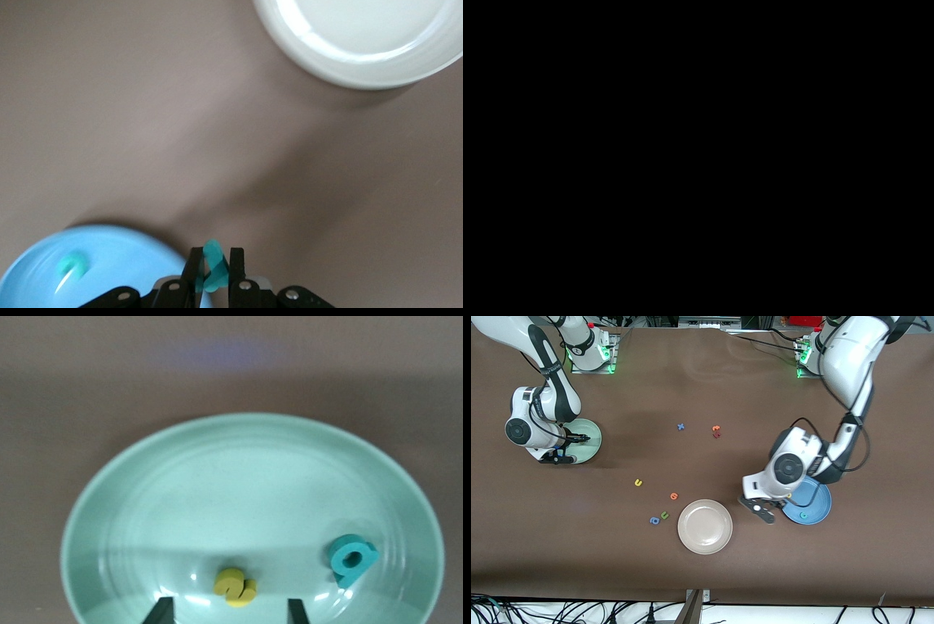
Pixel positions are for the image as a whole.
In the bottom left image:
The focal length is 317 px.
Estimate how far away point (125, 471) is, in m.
0.142
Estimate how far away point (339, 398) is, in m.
0.147
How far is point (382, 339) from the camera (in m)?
0.135
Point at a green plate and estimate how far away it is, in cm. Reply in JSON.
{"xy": [251, 482], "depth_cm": 16.2}
